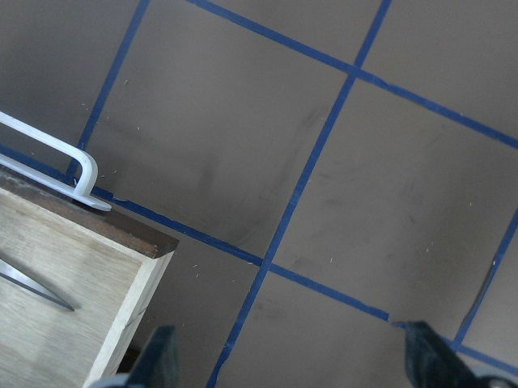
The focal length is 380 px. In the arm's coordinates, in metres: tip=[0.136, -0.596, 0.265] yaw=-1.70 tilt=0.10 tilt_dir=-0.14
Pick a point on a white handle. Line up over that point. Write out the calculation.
White handle: pixel (79, 193)
Where the gripper would land: (273, 246)
Gap right in the picture: about -0.145 m
Gap up in the picture: about 0.063 m
Picture right, in the arm's axes = (cos(yaw), sin(yaw)) = (cos(-1.70), sin(-1.70)) = (-0.129, -0.992)
Picture up, in the arm's axes = (-sin(yaw), cos(yaw)) = (0.992, -0.129)
Move = gap right * picture right + gap up * picture up = -0.145 * (-0.129, -0.992) + 0.063 * (0.992, -0.129) = (0.081, 0.136) m
Goal = tip + move = (0.136, -0.596) + (0.081, 0.136) = (0.217, -0.460) m
Distance to move = sqrt(0.081^2 + 0.136^2) = 0.158 m
Lined up to begin with (within 0.02 m)? 0.158 >= 0.02, so no
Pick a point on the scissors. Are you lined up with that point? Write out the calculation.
Scissors: pixel (10, 272)
Where the gripper would land: (273, 246)
Gap right in the picture: about -0.220 m
Gap up in the picture: about 0.000 m
Picture right, in the arm's axes = (cos(yaw), sin(yaw)) = (cos(-1.70), sin(-1.70)) = (-0.129, -0.992)
Picture up, in the arm's axes = (-sin(yaw), cos(yaw)) = (0.992, -0.129)
Move = gap right * picture right + gap up * picture up = -0.220 * (-0.129, -0.992) + 0.000 * (0.992, -0.129) = (0.028, 0.218) m
Goal = tip + move = (0.136, -0.596) + (0.028, 0.218) = (0.164, -0.378) m
Distance to move = sqrt(0.028^2 + 0.218^2) = 0.220 m
Lined up (within 0.02 m)? 0.220 >= 0.02, so no
